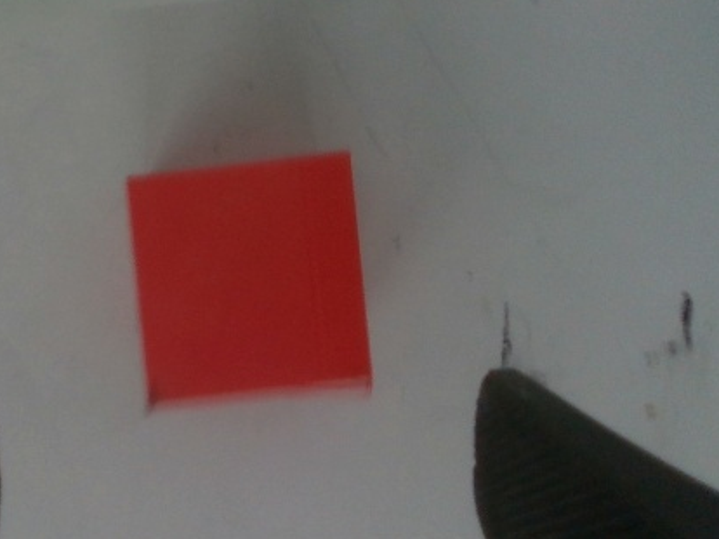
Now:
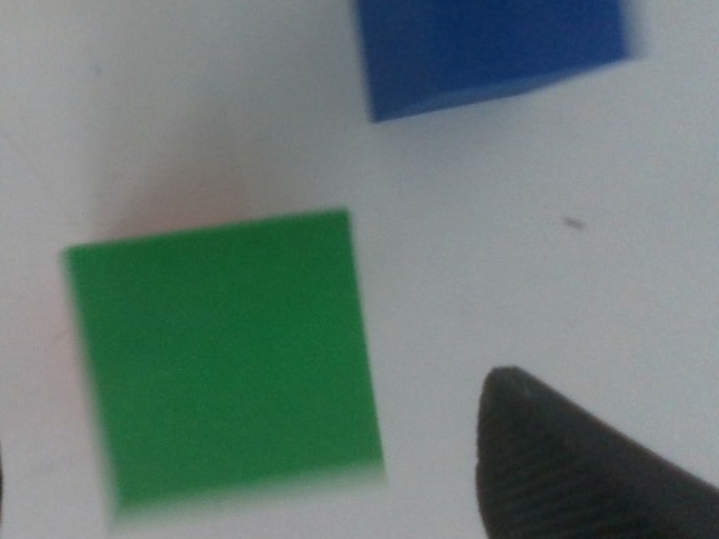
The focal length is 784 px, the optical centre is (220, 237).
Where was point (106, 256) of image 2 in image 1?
moved
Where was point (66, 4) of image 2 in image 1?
out of view
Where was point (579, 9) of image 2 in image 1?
out of view
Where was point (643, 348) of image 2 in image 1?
out of view
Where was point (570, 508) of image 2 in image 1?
on the gripper
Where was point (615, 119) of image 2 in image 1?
out of view
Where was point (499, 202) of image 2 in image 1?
out of view
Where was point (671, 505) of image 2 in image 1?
on the gripper
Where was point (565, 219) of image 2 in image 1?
out of view
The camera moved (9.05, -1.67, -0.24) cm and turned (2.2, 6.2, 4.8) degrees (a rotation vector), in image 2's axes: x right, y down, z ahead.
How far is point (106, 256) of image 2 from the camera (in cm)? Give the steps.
Match in image 1: it moved, so can't triangulate
Depth ≈ 14.0 cm
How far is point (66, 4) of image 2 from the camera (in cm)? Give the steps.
Match in image 1: out of view, so can't triangulate
Depth ≈ 22.4 cm
